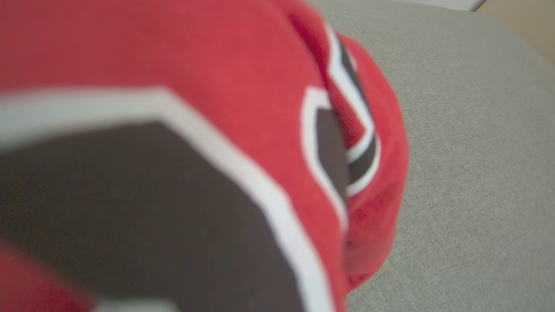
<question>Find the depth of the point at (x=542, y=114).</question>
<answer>approximately 31.0 cm</answer>
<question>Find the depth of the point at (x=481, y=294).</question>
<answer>approximately 15.5 cm</answer>
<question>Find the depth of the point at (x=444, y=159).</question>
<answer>approximately 20.6 cm</answer>
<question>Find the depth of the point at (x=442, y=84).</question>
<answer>approximately 26.8 cm</answer>
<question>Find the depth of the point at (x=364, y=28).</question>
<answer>approximately 28.0 cm</answer>
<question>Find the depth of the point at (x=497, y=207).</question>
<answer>approximately 19.8 cm</answer>
